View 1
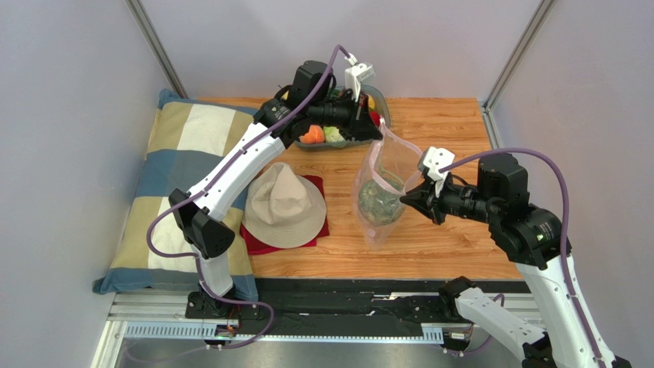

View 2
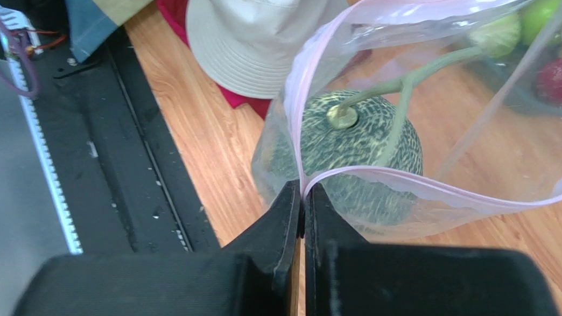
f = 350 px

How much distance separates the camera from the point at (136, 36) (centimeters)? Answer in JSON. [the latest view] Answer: {"answer_cm": 54.5}
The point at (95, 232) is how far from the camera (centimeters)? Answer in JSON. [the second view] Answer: {"answer_cm": 46.3}
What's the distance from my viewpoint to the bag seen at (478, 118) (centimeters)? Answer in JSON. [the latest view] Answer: {"answer_cm": 51.2}
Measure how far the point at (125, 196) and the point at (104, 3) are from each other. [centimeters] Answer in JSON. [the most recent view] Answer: {"answer_cm": 26.7}
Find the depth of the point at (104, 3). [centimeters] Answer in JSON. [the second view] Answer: {"answer_cm": 48.6}
